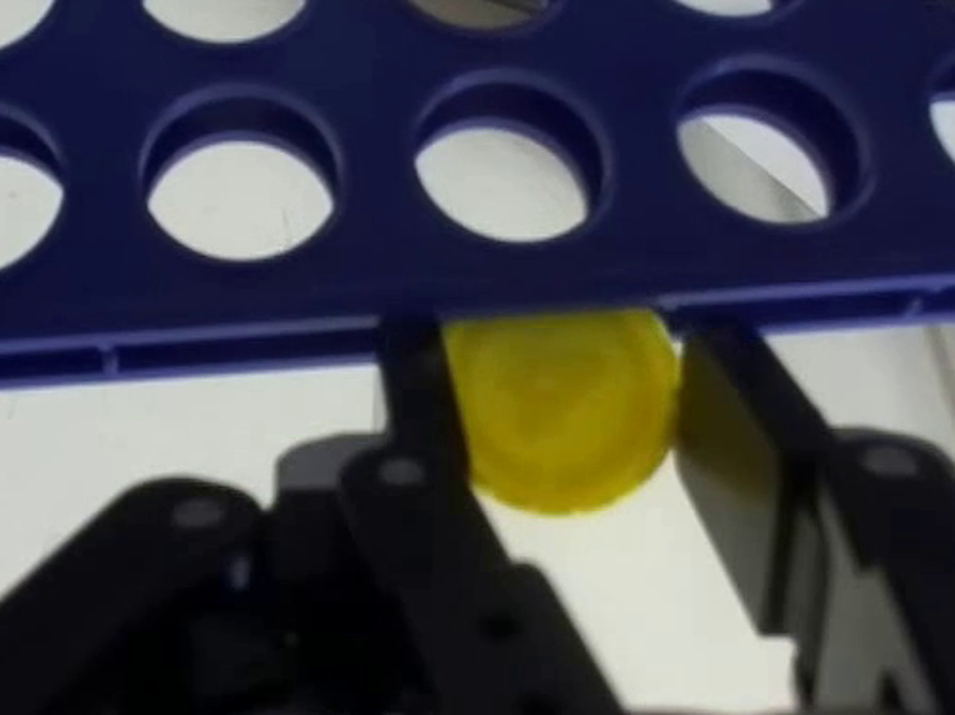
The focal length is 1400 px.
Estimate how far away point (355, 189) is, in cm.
17.0
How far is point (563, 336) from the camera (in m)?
0.164
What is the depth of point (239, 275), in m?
0.165
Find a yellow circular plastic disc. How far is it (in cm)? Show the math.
Pixel: (561, 418)
Opposite edges: (559, 315), (570, 515)
Size in pixels = √((570 − 559)² + (515 − 315)²) = 200 px
True size ≈ 2.3 cm
Distance from the camera = focal length × true size ÷ size in pixels = 1400 × 2.3 ÷ 200 = 16.1 cm
